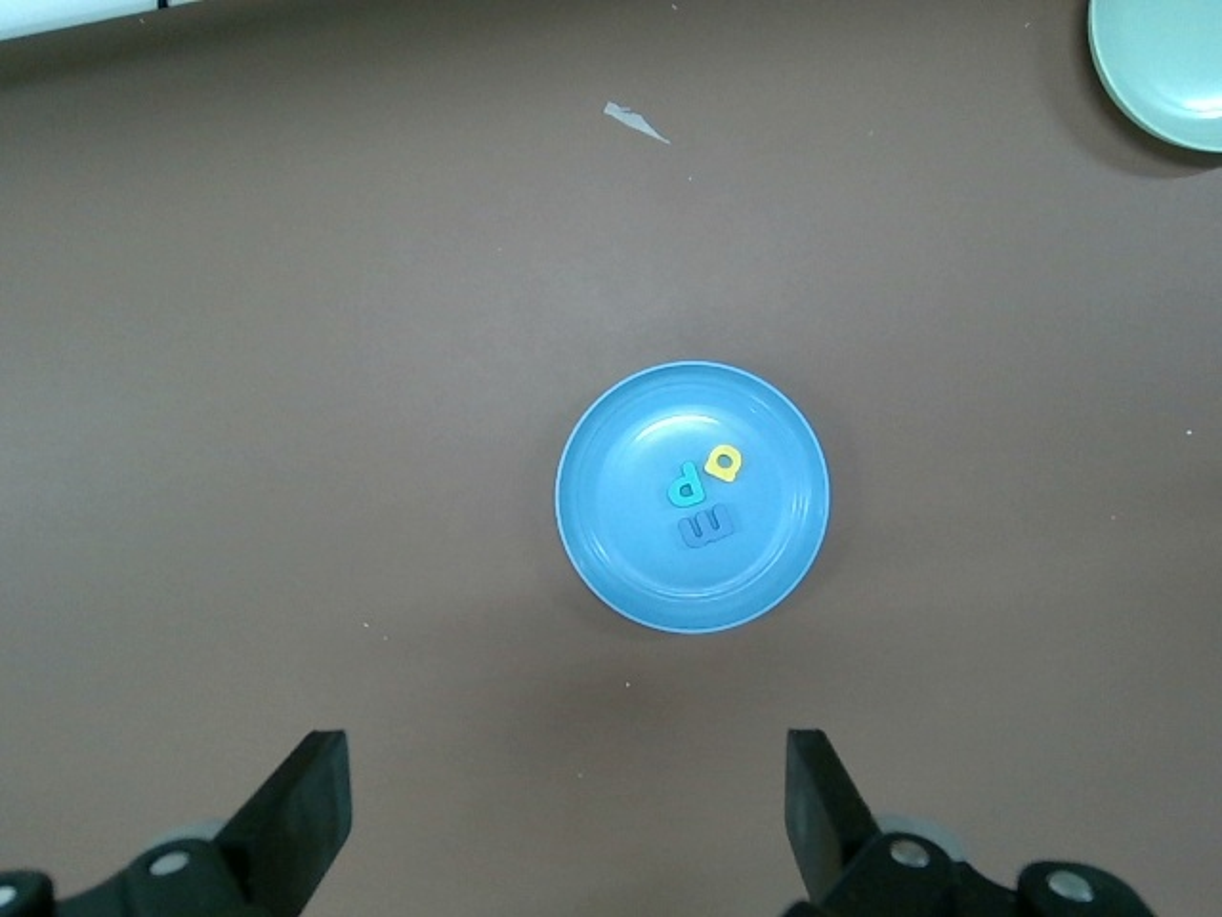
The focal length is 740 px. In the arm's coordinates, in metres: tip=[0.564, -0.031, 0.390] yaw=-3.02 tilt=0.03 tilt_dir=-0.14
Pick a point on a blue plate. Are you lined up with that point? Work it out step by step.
Blue plate: pixel (627, 558)
Going straight down, the gripper lands at: (617, 508)
Offset right in the image: about 0.006 m
Offset up in the image: about -0.037 m
Image right, in the arm's axes = (cos(yaw), sin(yaw)) = (cos(-3.02), sin(-3.02)) = (-0.993, -0.121)
Image up, in the arm's axes = (-sin(yaw), cos(yaw)) = (0.121, -0.993)
Move = offset right * image right + offset up * image up = 0.006 * (-0.993, -0.121) + (-0.037) * (0.121, -0.993) = (-0.010, 0.036) m
Goal = tip + move = (0.564, -0.031) + (-0.010, 0.036) = (0.554, 0.005) m
Distance to move = sqrt((-0.010)^2 + 0.036^2) = 0.037 m
Lined up (within 0.02 m)? 0.037 >= 0.02, so no
